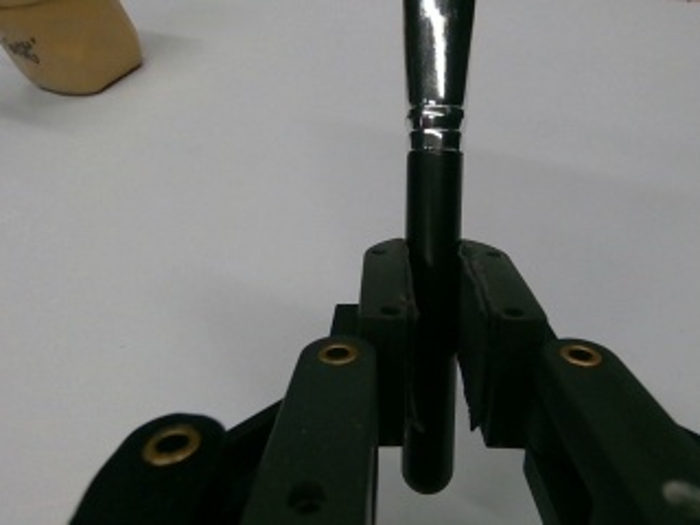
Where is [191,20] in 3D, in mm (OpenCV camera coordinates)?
(-128, -196, 395)

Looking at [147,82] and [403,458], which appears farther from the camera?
[147,82]

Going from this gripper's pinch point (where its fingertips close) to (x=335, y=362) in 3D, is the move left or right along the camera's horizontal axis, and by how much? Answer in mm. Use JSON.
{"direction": "left", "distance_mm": 20}

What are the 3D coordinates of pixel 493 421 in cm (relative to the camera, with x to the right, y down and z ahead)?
(2.3, 2.6, 7.5)

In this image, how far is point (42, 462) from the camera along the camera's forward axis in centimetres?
15.7

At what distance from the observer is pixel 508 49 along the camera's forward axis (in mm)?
292

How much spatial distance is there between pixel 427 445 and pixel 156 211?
0.620ft

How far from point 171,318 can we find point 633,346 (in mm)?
166

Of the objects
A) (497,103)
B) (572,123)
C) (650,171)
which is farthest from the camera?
(497,103)

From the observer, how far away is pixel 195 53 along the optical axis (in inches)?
13.85

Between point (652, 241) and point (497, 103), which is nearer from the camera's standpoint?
point (652, 241)

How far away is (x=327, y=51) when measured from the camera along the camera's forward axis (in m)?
0.33

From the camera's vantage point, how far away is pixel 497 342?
0.07 m

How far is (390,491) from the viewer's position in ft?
0.42

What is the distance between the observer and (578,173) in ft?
0.68

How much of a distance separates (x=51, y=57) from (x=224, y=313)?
0.778ft

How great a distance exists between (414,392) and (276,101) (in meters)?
0.24

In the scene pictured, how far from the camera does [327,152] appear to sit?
0.810 feet

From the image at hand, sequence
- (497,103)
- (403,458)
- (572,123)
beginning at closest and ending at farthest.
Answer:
1. (403,458)
2. (572,123)
3. (497,103)

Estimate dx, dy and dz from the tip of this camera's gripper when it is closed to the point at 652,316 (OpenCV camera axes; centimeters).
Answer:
(8.5, 1.0, 4.2)

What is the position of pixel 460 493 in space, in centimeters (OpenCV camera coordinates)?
(3.1, 6.4, 12.8)

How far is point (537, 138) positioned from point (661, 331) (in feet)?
0.38

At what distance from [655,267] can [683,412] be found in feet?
0.18

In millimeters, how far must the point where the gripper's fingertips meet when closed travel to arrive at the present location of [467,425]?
50

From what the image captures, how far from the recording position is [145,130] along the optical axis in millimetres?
289

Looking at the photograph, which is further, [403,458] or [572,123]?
[572,123]

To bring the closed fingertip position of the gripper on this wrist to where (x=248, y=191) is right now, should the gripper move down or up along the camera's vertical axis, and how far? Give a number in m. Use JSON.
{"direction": "up", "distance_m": 0.043}
